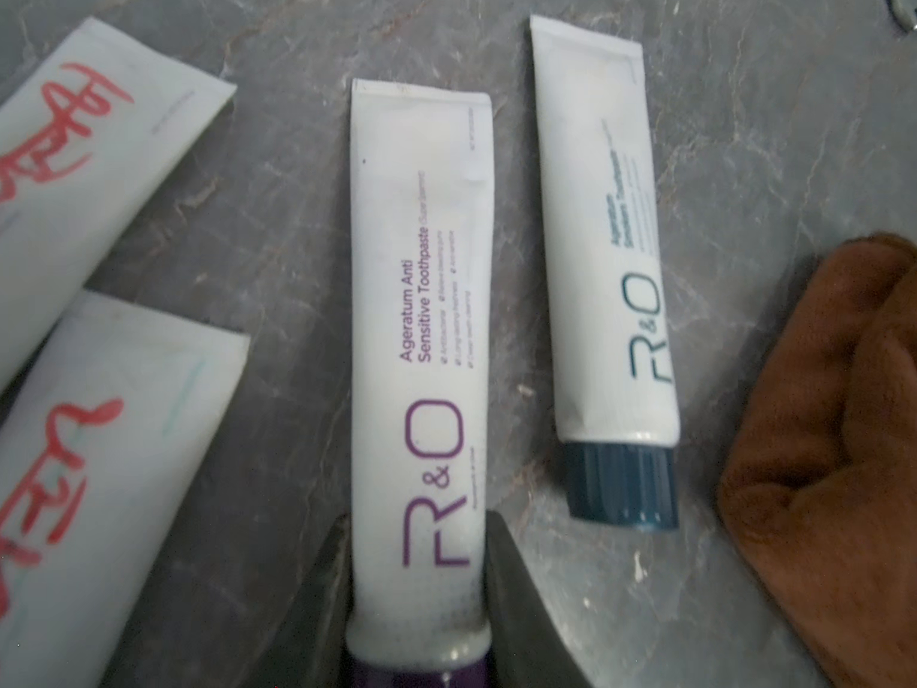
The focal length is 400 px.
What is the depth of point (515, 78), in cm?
14.5
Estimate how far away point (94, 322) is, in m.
0.098
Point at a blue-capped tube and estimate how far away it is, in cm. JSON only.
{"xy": [608, 249], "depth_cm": 11.7}
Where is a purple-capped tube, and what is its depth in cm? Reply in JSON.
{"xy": [419, 318], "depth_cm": 10.9}
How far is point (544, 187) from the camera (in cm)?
13.2
